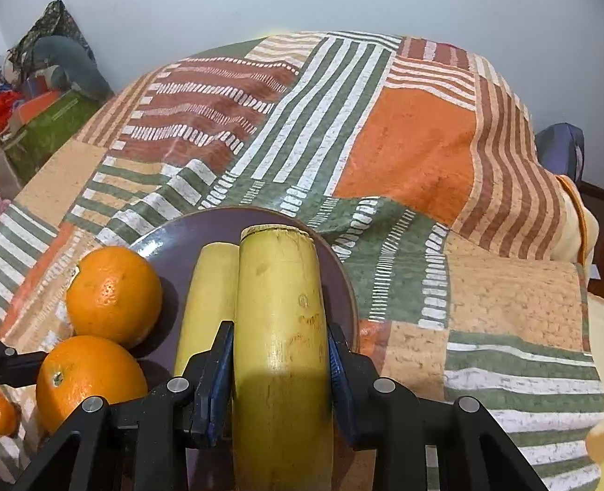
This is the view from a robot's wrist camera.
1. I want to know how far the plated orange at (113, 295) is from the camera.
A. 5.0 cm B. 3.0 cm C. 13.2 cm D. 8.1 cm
C. 13.2 cm
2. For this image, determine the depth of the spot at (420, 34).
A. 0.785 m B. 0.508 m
A. 0.785 m
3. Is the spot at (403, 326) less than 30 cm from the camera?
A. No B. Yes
B. Yes
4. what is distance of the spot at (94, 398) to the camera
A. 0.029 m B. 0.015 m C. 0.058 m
C. 0.058 m
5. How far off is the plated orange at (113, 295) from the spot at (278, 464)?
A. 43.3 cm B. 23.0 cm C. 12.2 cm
C. 12.2 cm
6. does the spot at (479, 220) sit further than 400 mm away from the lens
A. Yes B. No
B. No
